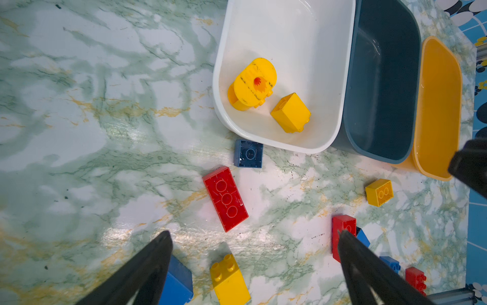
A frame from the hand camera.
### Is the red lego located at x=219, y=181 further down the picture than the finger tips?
no

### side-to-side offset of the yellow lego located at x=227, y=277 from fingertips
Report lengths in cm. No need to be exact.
left by 3 cm

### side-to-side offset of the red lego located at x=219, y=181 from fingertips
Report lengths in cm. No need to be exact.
left by 4 cm

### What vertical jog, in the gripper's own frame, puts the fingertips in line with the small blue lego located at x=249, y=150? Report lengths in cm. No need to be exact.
down by 2 cm

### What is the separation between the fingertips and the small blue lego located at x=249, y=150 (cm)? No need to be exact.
around 13 cm

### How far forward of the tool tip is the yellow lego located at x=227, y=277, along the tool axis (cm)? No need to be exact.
around 5 cm

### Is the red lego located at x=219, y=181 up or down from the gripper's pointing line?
down

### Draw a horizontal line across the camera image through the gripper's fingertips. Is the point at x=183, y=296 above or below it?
below

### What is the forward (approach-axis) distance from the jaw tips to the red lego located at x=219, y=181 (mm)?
around 97 mm

